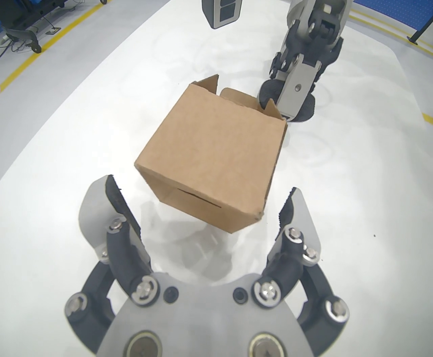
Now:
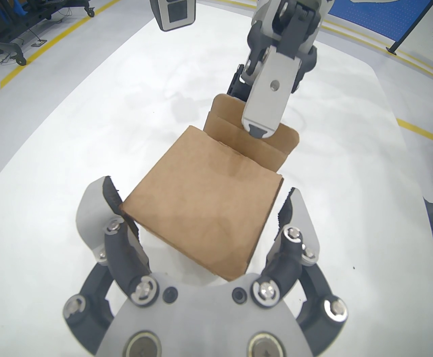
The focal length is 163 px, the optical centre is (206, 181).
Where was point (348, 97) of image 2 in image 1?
[370, 76]
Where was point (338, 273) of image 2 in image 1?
[360, 237]
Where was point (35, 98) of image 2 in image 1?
[52, 84]
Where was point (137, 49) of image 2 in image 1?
[161, 25]
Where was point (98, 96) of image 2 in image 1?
[127, 68]
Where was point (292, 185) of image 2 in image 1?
[316, 155]
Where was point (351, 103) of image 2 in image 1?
[374, 83]
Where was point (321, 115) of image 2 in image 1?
[344, 91]
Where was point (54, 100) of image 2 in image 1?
[71, 86]
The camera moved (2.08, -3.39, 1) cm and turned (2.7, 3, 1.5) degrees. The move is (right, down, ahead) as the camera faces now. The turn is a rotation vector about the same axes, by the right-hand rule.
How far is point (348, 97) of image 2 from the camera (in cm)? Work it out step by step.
In image 1: (370, 76)
Lens distortion: too large to triangulate
Depth ~ 31.9 cm
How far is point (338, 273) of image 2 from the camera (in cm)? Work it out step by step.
In image 1: (360, 237)
Lens distortion: too large to triangulate
Depth ~ 16.7 cm
